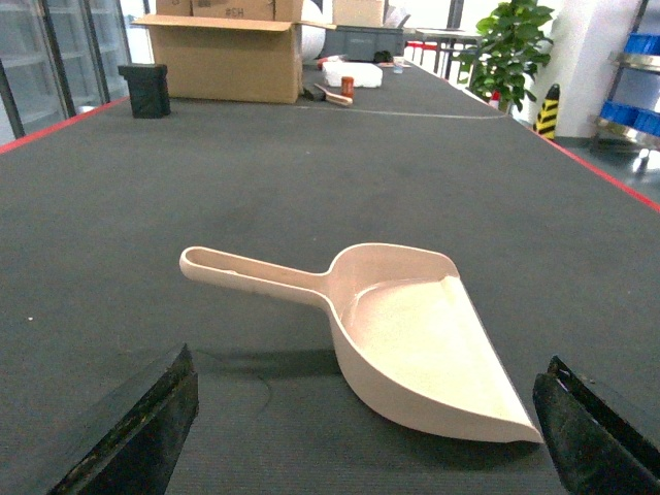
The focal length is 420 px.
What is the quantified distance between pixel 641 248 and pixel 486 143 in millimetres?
578

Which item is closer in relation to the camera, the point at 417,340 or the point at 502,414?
the point at 502,414

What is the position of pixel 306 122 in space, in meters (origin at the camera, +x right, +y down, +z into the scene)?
(-0.110, -0.433, 1.337)

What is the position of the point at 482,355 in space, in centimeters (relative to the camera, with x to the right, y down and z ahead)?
(13.3, 9.3, 39.1)

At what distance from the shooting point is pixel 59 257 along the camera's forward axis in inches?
21.29

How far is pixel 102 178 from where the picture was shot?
819 mm

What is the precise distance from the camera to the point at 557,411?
0.306ft

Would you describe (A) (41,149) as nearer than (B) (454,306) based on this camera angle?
No

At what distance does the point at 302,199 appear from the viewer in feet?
2.473

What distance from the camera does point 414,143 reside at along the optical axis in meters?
1.102

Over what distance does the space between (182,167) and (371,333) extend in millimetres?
660

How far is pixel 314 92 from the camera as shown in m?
1.629

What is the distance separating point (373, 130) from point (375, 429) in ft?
3.485

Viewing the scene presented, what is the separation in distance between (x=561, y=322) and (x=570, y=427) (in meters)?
0.399

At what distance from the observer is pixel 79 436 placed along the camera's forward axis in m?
0.069

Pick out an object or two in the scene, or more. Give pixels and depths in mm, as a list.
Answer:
- tray (411, 341): 408 mm

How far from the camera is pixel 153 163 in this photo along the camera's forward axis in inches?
35.64

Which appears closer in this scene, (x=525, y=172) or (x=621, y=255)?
(x=621, y=255)
